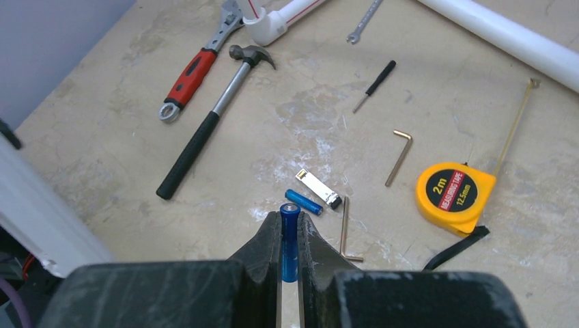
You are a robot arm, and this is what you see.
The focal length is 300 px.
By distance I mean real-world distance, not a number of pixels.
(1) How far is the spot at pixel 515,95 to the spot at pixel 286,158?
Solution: 24.2 cm
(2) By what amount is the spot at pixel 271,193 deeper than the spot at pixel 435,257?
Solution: 8.3 cm
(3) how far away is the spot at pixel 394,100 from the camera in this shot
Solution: 33.1 cm
